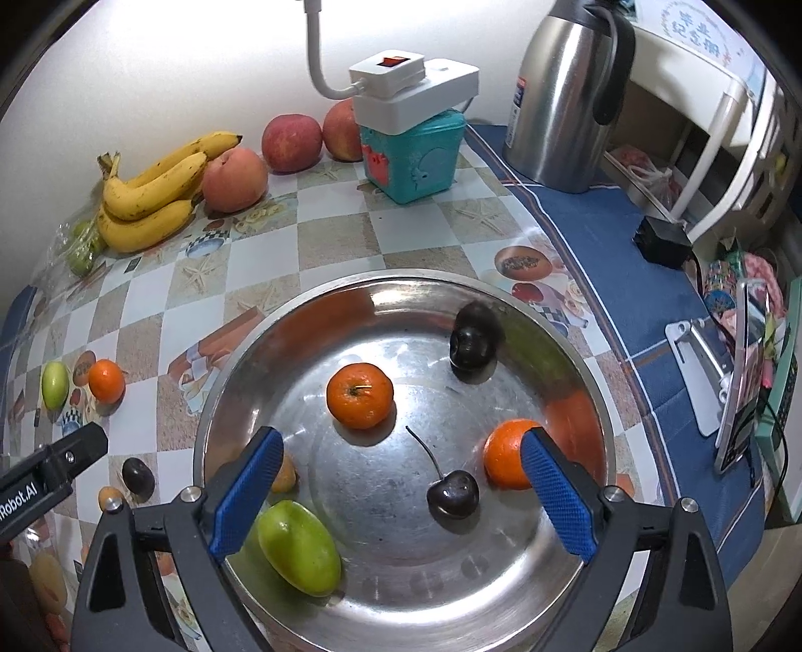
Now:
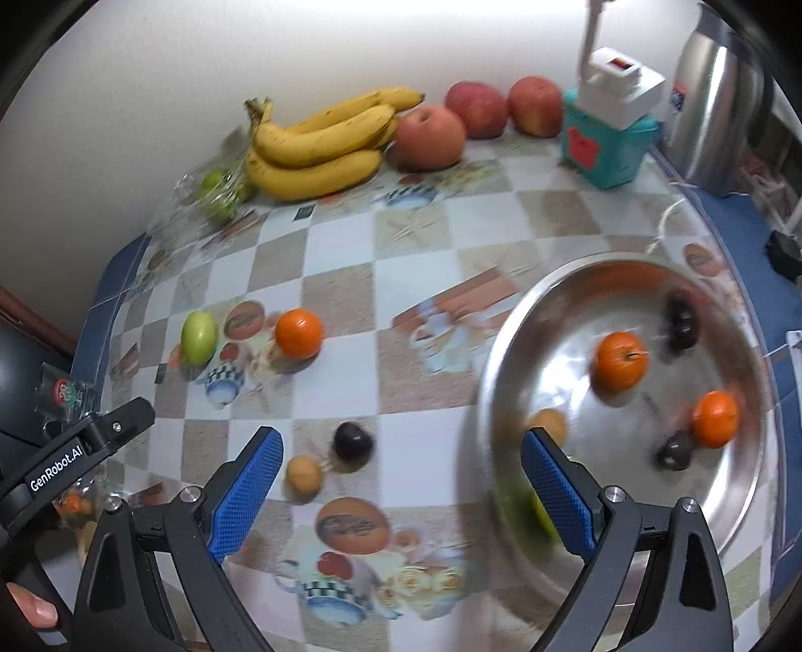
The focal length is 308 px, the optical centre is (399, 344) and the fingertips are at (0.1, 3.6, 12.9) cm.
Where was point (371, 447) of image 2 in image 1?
[151, 480]
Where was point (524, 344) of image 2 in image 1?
[245, 387]
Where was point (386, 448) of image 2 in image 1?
[161, 481]
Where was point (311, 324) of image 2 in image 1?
[110, 373]
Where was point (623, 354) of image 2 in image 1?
[349, 389]
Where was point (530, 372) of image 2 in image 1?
[260, 413]
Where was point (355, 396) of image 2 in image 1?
[143, 436]
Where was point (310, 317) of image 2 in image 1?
[111, 366]
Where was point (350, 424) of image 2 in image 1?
[133, 460]
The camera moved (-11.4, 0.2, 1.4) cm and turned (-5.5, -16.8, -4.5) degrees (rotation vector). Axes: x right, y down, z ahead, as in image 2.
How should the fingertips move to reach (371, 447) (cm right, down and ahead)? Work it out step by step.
In image 1: (151, 480)
Lens distortion: too large to triangulate
Depth ≈ 18.4 cm
Right of the camera ≈ -1.7 cm
Down from the camera ≈ 6.4 cm
Offset = (right, down, depth) − fingertips = (-1.7, 6.4, 18.4) − (0.1, 3.6, 12.9) = (-1.8, 2.8, 5.5) cm
If I closed now, would that point be between the fingertips? no
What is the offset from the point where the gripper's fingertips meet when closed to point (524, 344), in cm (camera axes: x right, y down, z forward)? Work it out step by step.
In image 1: (245, 387)
Lens distortion: too large to triangulate
Depth ≈ 17.3 cm
Right of the camera ≈ 7.4 cm
Down from the camera ≈ 0.0 cm
Offset = (right, down, depth) − fingertips = (7.4, 0.0, 17.3) − (0.1, 3.6, 12.9) = (7.3, -3.6, 4.4) cm
If I closed now, would that point be between the fingertips? no
